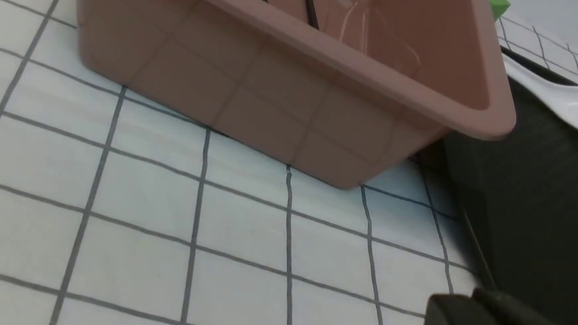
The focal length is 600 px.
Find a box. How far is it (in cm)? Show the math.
Pixel: (274, 88)
Edges: (86, 65), (503, 65)
Apparent size = 503 − 86 = 417 px
Physical size ≈ 21.2 cm
Distance = focal length × physical size / apparent size = 600 × 21.2 / 417 = 30.5 cm
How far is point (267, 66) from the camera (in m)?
0.268
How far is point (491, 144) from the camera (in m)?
0.431
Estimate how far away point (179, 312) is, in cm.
24.1
